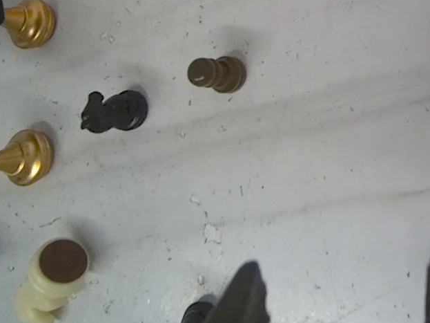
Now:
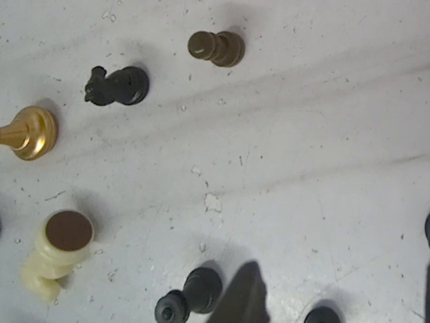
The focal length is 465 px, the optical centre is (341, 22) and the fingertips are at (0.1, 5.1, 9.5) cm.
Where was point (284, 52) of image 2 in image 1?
[287, 78]
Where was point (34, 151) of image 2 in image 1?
[29, 176]
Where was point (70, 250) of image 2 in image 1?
[64, 282]
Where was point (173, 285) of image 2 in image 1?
[170, 320]
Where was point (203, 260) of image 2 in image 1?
[201, 294]
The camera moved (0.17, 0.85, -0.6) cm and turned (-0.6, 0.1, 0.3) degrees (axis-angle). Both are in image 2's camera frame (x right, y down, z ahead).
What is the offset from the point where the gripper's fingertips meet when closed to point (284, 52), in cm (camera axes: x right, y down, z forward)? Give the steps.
In image 1: (287, 78)
Lens distortion: small
With the camera's turn undone = (287, 78) rotated by (0.6, -0.1, -0.3) degrees = (287, 73)
Shift in y = 73 - 52 = 21 px
Pixels from centre = 73 - 22 = 51 px
Depth = (focal length * move down - pixels from centre * move ahead) / shift = (465 * 0.85 - 51 * (-0.6)) / 21 = (395.25 - (-30.6)) / 21 = 425.85 / 21 = 20.3 cm
Right of the camera = (x - centre x) * depth / focal length = (284 - 341) * 20.3 / 465 = -2.5 cm
Down from the camera = (y - centre y) * depth / focal length = (52 - 22) * 20.3 / 465 = 1.3 cm
Offset = (right, down, depth) - fingertips = (-2.5, 1.3, 20.3) - (0.1, 5.1, 9.5) = (-2.6, -3.8, 10.8) cm
Is that point where the fingertips would close? no
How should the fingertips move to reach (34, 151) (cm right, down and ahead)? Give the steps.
In image 1: (29, 176)
Lens distortion: small
With the camera's turn undone = (29, 176) rotated by (0.6, -0.1, -0.3) degrees = (30, 172)
Shift in y = 172 - 151 = 21 px
Pixels from centre = 172 - 22 = 150 px
Depth = (focal length * move down - pixels from centre * move ahead) / shift = (465 * 0.85 - 150 * (-0.6)) / 21 = (395.25 - (-90)) / 21 = 485.25 / 21 = 23.1 cm
Right of the camera ~ -15.2 cm
Down from the camera ~ 6.0 cm
Offset = (right, down, depth) - fingertips = (-15.2, 6.0, 23.1) - (0.1, 5.1, 9.5) = (-15.3, 0.9, 13.6) cm
Is that point where the fingertips would close? no
